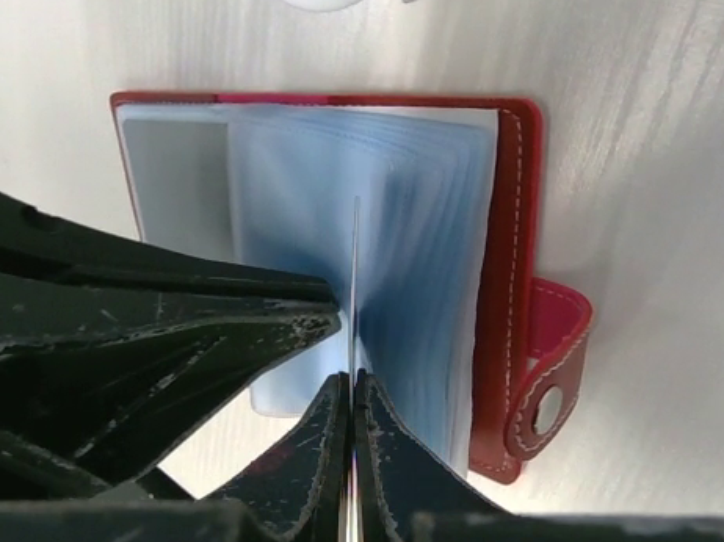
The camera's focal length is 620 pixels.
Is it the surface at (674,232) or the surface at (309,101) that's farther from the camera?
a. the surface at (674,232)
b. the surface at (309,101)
b
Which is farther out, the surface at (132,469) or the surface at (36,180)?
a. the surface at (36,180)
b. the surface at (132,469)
a
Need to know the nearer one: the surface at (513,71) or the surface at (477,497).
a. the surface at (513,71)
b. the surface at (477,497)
b
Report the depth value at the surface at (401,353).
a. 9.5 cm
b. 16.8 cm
b
